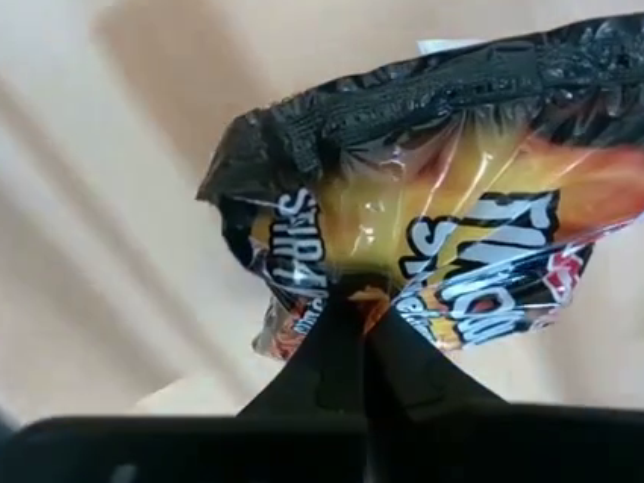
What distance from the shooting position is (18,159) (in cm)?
15.9

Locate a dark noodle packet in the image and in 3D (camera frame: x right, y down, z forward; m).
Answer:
(475, 246), at (0.030, 0.001, 0.097)

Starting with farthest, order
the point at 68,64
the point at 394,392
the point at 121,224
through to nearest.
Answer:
the point at 121,224, the point at 68,64, the point at 394,392

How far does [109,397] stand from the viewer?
0.705ft

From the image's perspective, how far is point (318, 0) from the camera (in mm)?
150

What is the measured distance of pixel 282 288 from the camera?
0.328 feet

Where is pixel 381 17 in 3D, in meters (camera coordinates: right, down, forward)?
(0.019, -0.072, 0.156)

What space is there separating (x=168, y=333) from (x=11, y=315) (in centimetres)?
6.1

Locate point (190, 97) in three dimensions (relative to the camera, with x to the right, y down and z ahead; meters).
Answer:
(-0.044, -0.047, 0.158)

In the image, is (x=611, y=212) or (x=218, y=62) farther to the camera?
(x=218, y=62)

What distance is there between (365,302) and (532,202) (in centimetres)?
3.7

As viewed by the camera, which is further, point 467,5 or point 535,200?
point 467,5

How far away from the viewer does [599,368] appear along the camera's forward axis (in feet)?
0.84

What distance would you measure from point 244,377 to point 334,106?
161 mm

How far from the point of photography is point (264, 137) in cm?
9.3

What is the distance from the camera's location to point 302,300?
0.10 m

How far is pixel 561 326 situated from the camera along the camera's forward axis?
23.7 centimetres

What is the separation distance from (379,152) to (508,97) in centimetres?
2.6
